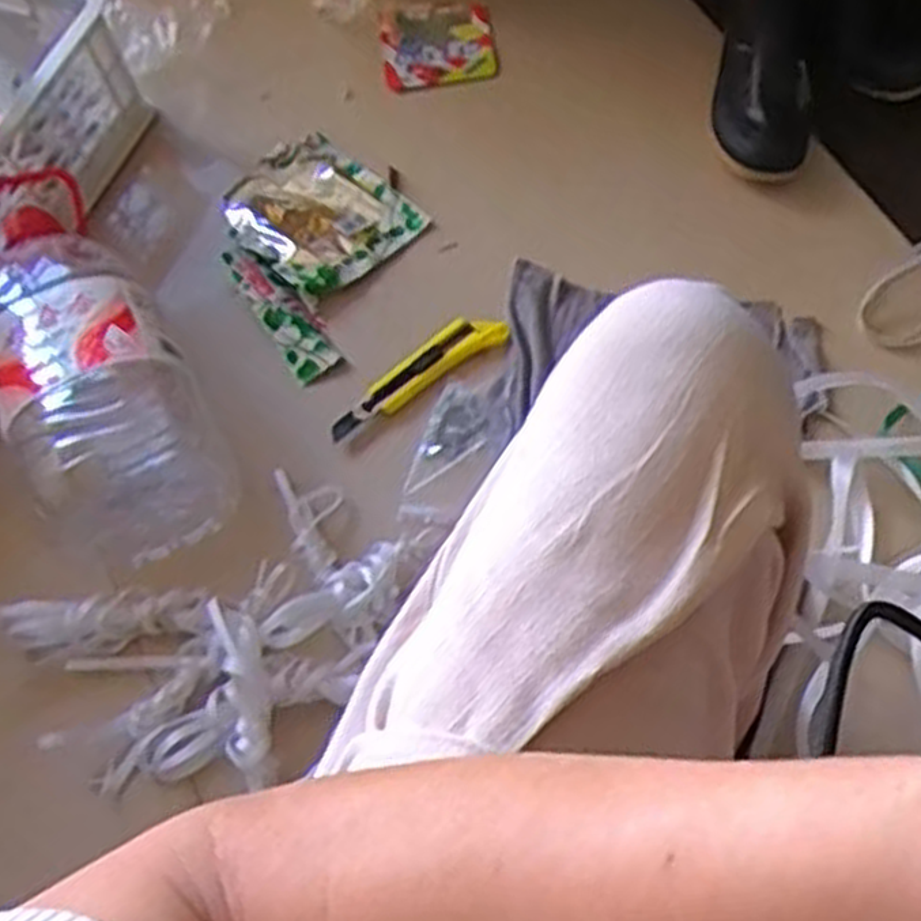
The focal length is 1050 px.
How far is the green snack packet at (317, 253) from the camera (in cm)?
106.1
